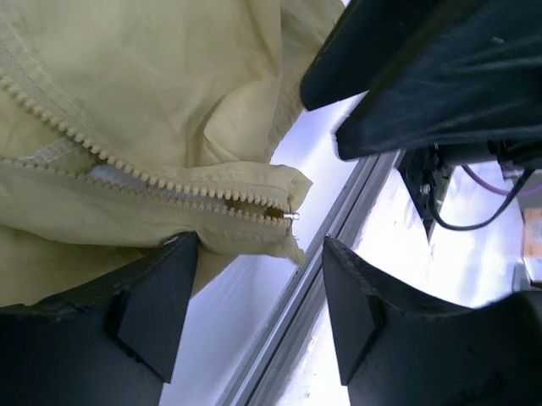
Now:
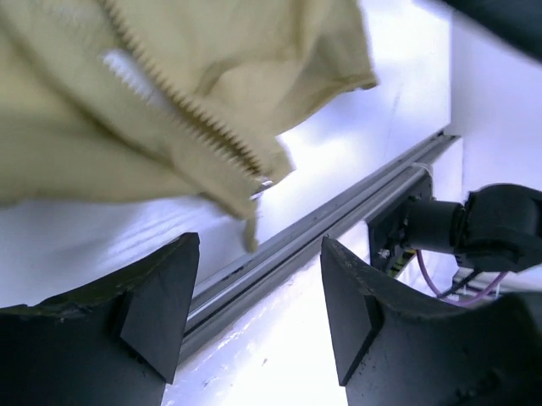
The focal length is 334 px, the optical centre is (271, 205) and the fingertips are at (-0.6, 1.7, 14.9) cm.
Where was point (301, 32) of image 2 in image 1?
[262, 34]
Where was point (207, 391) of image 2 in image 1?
[310, 401]
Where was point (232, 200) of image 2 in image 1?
[270, 251]
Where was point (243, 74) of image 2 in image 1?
[225, 116]
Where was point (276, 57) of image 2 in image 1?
[249, 74]
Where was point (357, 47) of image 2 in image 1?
[324, 2]
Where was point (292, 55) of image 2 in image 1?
[266, 67]
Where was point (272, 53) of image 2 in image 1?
[243, 71]
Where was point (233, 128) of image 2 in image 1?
[242, 189]
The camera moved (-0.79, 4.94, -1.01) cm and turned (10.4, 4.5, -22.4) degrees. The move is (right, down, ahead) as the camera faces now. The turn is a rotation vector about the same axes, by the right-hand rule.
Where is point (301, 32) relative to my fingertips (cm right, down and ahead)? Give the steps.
Match in image 1: (262, 34)
Lens distortion: small
With the camera's turn undone = (262, 34) rotated by (-10.4, -4.5, 22.4) degrees = (288, 107)
Shift in y = 107 − 32 = 75 px
Pixels from centre = 107 − 205 = -98 px
Depth = (focal length × move down − pixels from centre × move ahead) / shift = (334 × 4.94 − (-98) × (-1.01)) / 75 = (1649.96 − 98.98) / 75 = 1550.98 / 75 = 20.7 cm
Right of the camera ≈ 1.9 cm
Down from the camera ≈ -10.9 cm
From the fingertips = (right, down, depth) − fingertips = (1.9, -10.9, 20.7) − (-0.6, 1.7, 14.9) = (2.5, -12.6, 5.8) cm
Between the fingers? no
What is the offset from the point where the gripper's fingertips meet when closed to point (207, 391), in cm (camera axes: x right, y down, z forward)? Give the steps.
Match in image 1: (310, 401)
Lens distortion: small
With the camera's turn undone = (310, 401) rotated by (-10.4, -4.5, 22.4) degrees = (186, 488)
Shift in y = 488 − 391 = 97 px
Pixels from centre = 488 − 205 = 283 px
Depth = (focal length × move down − pixels from centre × move ahead) / shift = (334 × 4.94 − 283 × (-1.01)) / 97 = (1649.96 − (-285.83)) / 97 = 1935.79 / 97 = 20.0 cm
Right of the camera = (x − centre x) × depth / focal length = (207 − 271) × 20.0 / 334 = -3.8 cm
Down from the camera = (y − centre y) × depth / focal length = (391 − 205) × 20.0 / 334 = 11.1 cm
From the fingertips = (right, down, depth) − fingertips = (-3.8, 11.1, 20.0) − (-0.6, 1.7, 14.9) = (-3.2, 9.4, 5.1) cm
Between the fingers? no
